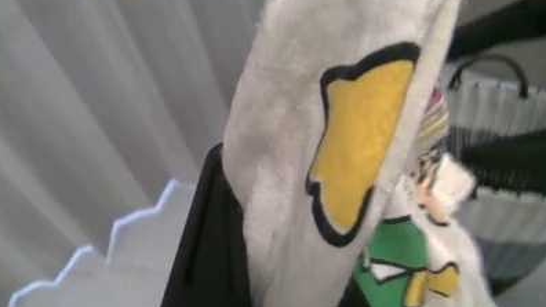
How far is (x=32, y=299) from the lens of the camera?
4.459 ft

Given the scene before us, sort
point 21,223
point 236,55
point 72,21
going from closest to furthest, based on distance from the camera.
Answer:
point 72,21, point 21,223, point 236,55

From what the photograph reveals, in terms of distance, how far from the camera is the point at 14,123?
1.100m

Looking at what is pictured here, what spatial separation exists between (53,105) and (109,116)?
0.166 m

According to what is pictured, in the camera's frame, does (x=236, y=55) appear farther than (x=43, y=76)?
Yes

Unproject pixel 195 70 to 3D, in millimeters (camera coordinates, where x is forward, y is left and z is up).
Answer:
(1366, 241, 255)

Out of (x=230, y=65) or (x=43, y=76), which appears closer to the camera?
(x=43, y=76)

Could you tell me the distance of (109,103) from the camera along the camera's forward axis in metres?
1.249

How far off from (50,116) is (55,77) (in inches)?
4.69

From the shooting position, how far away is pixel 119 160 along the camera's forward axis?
4.450ft

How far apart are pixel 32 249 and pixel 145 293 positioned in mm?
388

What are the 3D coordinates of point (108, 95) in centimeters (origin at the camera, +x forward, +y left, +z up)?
(123.6, 47.1, 16.7)

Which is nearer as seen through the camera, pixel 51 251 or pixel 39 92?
pixel 39 92

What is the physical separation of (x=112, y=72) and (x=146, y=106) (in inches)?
6.16

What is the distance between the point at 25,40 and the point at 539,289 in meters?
1.369

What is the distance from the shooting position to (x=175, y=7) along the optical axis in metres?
1.238

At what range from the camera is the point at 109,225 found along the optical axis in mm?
1463

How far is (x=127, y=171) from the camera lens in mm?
1399

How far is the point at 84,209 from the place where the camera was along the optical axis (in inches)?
53.88

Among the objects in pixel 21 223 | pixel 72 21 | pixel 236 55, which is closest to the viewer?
pixel 72 21

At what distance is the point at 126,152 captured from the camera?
136.1cm

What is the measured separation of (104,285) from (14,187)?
418 mm

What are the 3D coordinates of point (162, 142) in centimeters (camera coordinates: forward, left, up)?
(143.3, 36.3, 3.7)
